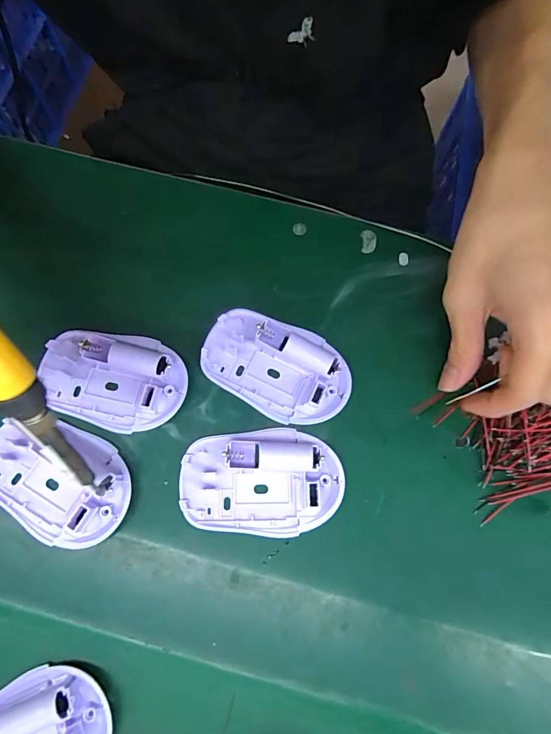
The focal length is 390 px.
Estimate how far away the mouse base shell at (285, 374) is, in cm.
25.5
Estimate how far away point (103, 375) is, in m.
0.24
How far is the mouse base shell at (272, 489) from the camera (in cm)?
23.7
